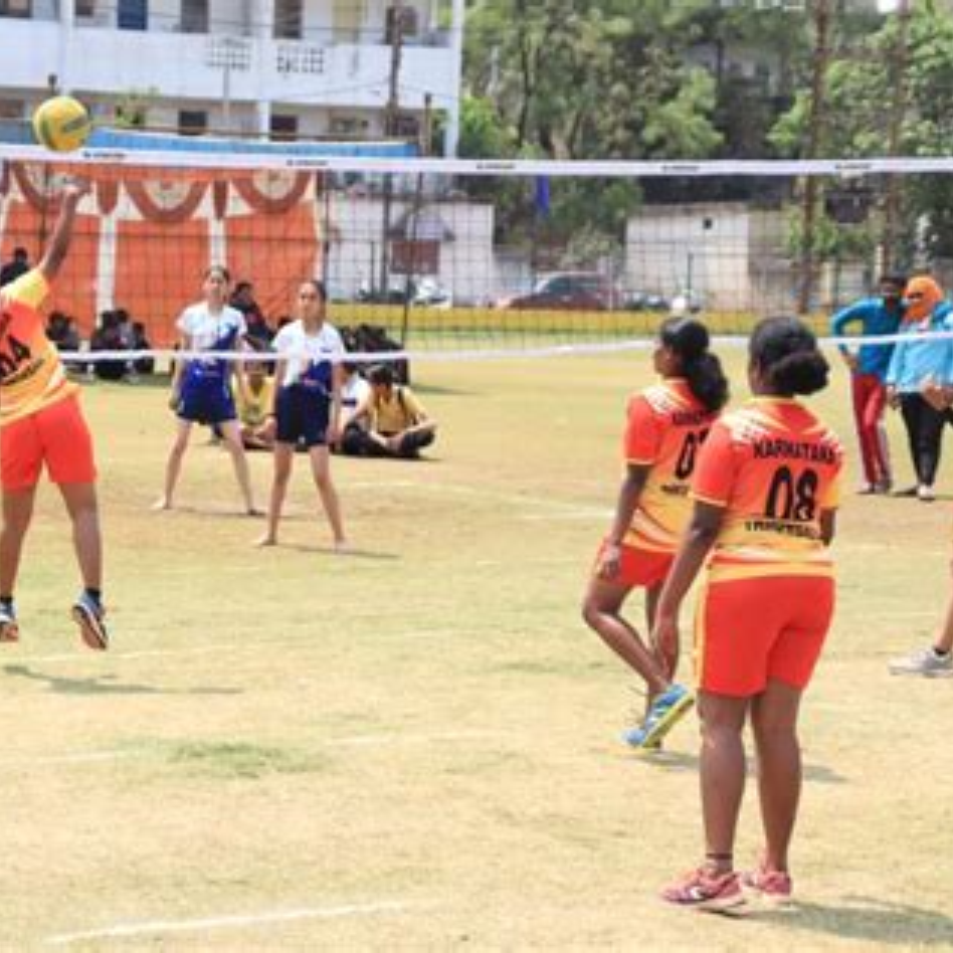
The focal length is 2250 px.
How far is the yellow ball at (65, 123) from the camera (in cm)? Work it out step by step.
Edge pixels: (31, 123), (91, 123)
True span ≈ 31.5 cm
Span in the image = 91 − 31 = 60 px
Depth = focal length × true span / span in the image = 2250 × 31.5 / 60 = 1181.2 cm
